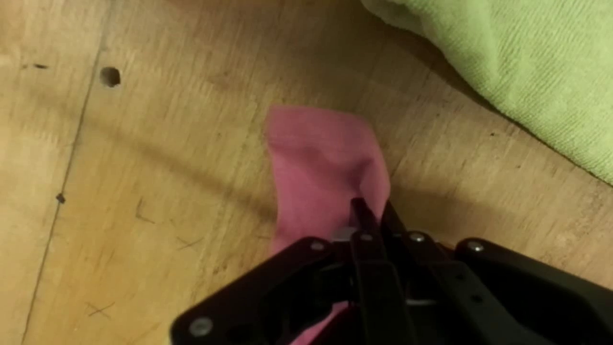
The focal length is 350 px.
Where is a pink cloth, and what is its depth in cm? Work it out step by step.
Position in the image: (318, 168)
Opposite edges: (274, 179), (387, 174)
Size in pixels = sqrt((387 - 274)^2 + (179 - 174)^2) = 113 px
True size ≈ 5.4 cm
Depth = focal length * true size / size in pixels = 350 * 5.4 / 113 = 16.7 cm
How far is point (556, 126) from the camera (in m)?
0.151
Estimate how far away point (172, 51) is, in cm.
16.1
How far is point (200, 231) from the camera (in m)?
0.182
